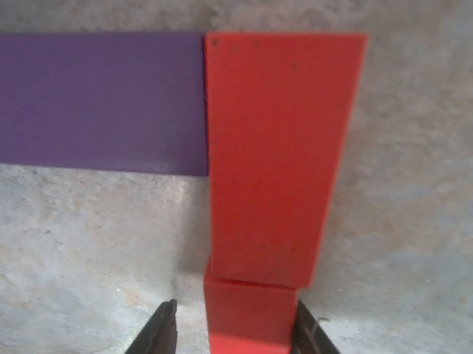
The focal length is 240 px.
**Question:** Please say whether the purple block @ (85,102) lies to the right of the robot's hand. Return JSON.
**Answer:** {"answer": false}

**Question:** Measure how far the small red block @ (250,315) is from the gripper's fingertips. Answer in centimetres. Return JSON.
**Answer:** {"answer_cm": 1.8}

